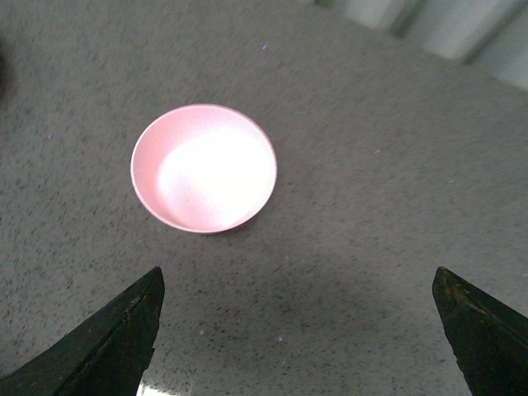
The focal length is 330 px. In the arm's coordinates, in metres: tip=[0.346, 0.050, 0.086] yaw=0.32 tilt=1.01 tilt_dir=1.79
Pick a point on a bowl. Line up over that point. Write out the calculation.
Bowl: at (205, 167)
Going straight down, the gripper lands at: (233, 335)
Offset right in the picture: about -0.038 m
Offset up in the picture: about 0.152 m
Picture right, in the arm's axes = (cos(yaw), sin(yaw)) = (cos(0.32), sin(0.32)) = (0.949, 0.315)
Picture up, in the arm's axes = (-sin(yaw), cos(yaw)) = (-0.315, 0.949)
Move = offset right * picture right + offset up * picture up = -0.038 * (0.949, 0.315) + 0.152 * (-0.315, 0.949) = (-0.084, 0.132) m
Target = tip + move = (0.346, 0.050) + (-0.084, 0.132) = (0.262, 0.182) m
Length of the move = sqrt((-0.084)^2 + 0.132^2) = 0.156 m
Lined up before the move (within 0.02 m)? 0.156 >= 0.02, so no
